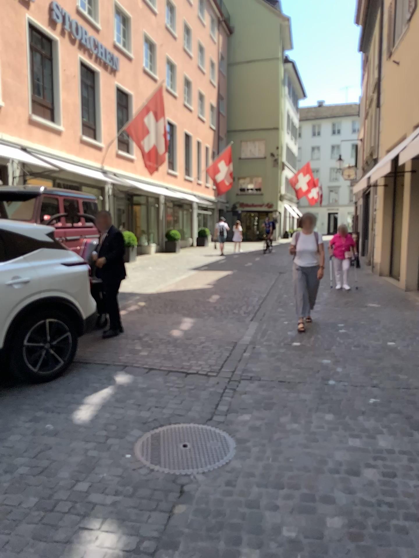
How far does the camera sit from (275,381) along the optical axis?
14.8ft

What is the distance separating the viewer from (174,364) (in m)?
4.96

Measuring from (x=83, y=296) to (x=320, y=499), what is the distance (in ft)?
10.6

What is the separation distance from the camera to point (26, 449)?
3121 millimetres

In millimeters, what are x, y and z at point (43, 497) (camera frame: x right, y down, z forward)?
(-941, 1241, 2584)

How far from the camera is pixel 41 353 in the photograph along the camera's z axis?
14.5 feet

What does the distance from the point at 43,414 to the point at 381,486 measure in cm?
255

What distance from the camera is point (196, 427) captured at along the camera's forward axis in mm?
3494

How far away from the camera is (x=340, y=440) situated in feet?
10.7

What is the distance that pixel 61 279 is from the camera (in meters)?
4.53

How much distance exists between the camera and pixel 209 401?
404cm

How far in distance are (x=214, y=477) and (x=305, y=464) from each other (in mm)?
605

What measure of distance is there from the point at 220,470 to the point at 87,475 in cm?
82

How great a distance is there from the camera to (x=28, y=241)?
461 cm

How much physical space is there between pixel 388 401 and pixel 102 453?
2.43m

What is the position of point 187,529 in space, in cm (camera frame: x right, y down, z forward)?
(-12, 129, 234)

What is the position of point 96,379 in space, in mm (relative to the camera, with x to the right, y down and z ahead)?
(-1115, 995, 4465)
